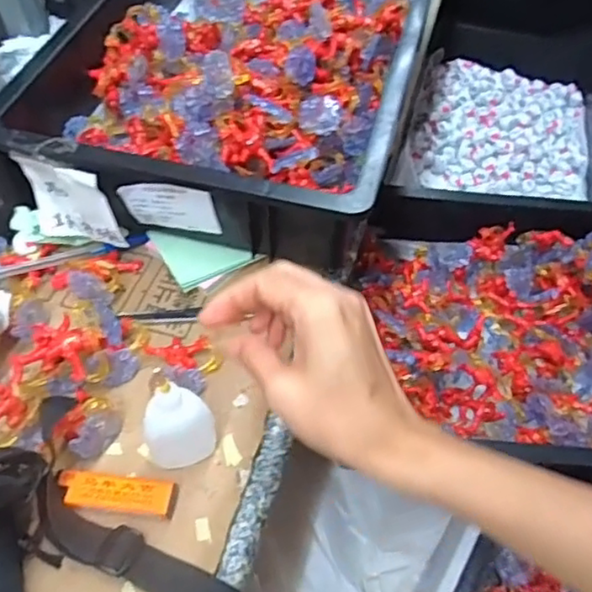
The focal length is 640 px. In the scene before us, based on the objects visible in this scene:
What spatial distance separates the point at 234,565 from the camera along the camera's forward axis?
1.340ft

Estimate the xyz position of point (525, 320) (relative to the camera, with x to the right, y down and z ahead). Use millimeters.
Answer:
(238, 26, 659)

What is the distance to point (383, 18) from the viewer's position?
2.052 ft

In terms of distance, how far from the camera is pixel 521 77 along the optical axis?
1123 mm

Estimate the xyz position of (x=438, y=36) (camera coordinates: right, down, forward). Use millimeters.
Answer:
(259, -471, 1154)

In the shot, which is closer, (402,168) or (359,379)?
(359,379)

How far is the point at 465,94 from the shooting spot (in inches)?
42.13

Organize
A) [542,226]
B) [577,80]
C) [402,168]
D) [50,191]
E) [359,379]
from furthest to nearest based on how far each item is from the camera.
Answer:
[577,80], [402,168], [542,226], [50,191], [359,379]

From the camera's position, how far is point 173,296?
1.727 ft

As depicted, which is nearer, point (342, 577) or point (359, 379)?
point (359, 379)

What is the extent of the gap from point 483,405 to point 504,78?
0.731m

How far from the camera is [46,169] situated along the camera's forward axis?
1.598 ft

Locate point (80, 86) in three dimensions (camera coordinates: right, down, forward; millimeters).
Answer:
(-204, -199, 608)

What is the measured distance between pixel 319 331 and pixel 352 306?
0.99 inches

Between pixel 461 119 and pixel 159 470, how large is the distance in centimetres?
80.2

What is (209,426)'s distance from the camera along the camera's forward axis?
420 mm

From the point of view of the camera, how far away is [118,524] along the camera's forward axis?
1.339 feet

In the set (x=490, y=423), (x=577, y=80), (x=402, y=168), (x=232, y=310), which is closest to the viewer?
(x=232, y=310)

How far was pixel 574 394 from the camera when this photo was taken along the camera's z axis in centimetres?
61.7

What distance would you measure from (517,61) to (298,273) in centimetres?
101.1

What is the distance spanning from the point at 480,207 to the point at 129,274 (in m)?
0.381

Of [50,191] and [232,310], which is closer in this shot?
[232,310]

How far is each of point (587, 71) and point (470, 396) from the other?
78.9 centimetres
